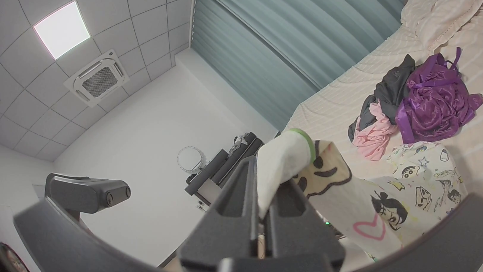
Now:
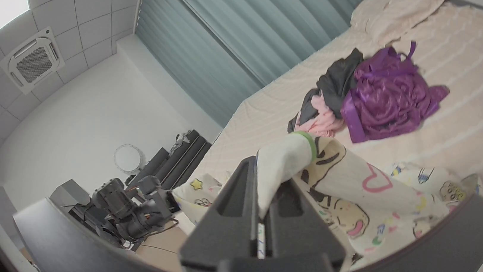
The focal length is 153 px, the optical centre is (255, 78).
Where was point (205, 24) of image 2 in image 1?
[257, 33]
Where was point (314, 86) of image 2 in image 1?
[371, 93]
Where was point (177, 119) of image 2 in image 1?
[236, 123]
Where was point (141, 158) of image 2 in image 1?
[202, 159]
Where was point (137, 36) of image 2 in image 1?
[193, 49]
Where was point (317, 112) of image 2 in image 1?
[375, 119]
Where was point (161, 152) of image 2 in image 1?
[221, 153]
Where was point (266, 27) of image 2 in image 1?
[317, 31]
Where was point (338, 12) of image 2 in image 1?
[386, 9]
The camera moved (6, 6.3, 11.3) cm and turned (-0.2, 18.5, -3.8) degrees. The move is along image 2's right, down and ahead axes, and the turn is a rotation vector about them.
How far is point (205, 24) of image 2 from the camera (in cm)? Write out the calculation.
Same point in image 1: (257, 33)
Lens distortion: small
With the camera's turn undone = (257, 33) rotated by (0.2, -18.5, 3.8) degrees = (209, 29)
Parallax in y = 29 - 24 = 5 px, too small to triangulate
Depth ≈ 193.7 cm
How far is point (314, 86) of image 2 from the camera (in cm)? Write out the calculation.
Same point in image 1: (371, 93)
Lens distortion: too large to triangulate
Depth ≈ 82.6 cm
